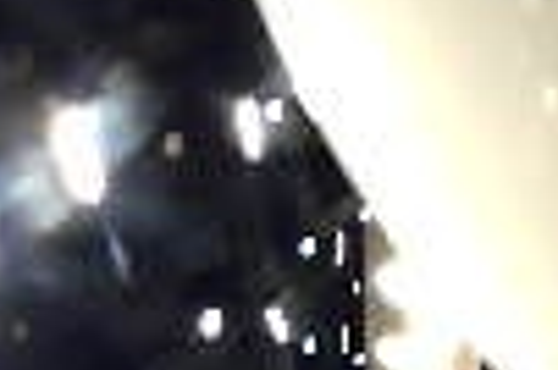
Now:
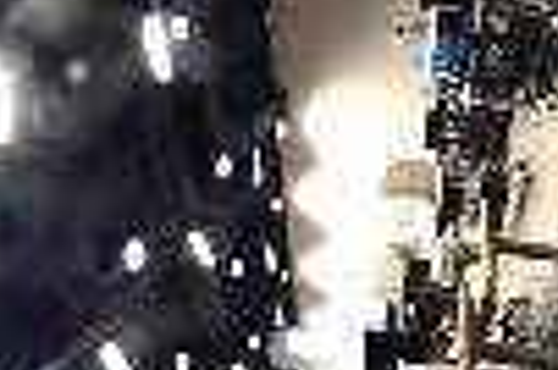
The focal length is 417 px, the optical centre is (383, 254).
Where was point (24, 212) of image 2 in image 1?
[103, 264]
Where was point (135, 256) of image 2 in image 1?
[210, 323]
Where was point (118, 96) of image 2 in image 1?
[210, 169]
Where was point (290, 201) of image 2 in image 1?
[370, 285]
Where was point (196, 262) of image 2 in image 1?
[270, 338]
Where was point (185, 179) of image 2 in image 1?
[268, 253]
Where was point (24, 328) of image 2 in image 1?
out of view
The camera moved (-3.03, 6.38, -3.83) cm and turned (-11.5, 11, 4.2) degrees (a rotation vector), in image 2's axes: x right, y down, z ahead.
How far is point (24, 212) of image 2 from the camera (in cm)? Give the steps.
Match in image 1: (103, 264)
Lens distortion: too large to triangulate
Depth ≈ 262.9 cm
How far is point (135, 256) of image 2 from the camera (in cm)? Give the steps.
Match in image 1: (210, 323)
Lens distortion: too large to triangulate
Depth ≈ 392.6 cm
